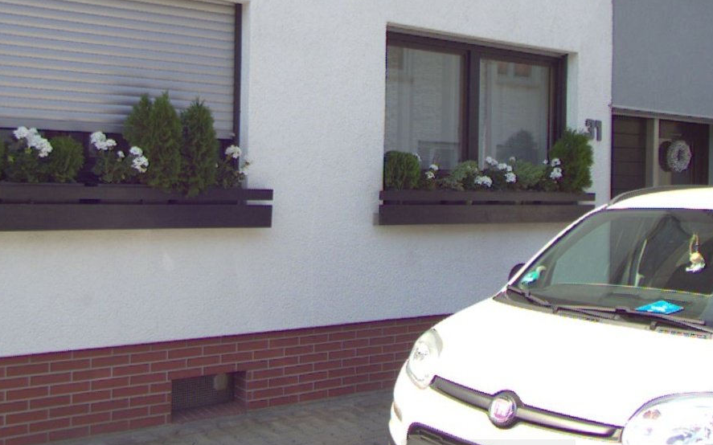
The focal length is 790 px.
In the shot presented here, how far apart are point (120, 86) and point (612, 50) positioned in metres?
4.71

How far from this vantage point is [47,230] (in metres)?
4.14

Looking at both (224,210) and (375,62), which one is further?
(375,62)

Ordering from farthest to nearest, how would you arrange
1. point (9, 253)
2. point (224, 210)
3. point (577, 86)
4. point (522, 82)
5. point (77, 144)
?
point (522, 82) → point (577, 86) → point (224, 210) → point (77, 144) → point (9, 253)

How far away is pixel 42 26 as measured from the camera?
4.24 metres

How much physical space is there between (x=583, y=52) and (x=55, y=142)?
481 cm

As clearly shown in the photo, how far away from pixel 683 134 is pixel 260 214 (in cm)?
562

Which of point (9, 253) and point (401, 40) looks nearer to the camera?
point (9, 253)

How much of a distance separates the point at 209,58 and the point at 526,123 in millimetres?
3683

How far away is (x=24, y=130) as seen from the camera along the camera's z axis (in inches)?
167

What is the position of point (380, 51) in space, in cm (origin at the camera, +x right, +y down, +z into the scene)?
(18, -132, 637)

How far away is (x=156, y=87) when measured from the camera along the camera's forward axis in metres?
4.61

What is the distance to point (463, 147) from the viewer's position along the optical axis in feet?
21.5

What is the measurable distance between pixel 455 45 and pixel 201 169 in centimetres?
260

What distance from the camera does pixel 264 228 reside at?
5086mm

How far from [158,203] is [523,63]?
424 centimetres

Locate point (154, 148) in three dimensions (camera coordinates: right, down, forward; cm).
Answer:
(-116, -41, 443)

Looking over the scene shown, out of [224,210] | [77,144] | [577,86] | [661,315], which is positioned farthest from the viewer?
[577,86]

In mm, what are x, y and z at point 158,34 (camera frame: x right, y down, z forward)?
(-1194, -1100, 4634)

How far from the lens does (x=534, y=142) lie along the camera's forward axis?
7.57m

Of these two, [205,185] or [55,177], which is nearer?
[55,177]

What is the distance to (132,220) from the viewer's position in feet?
14.6

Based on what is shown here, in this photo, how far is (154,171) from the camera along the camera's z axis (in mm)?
4468
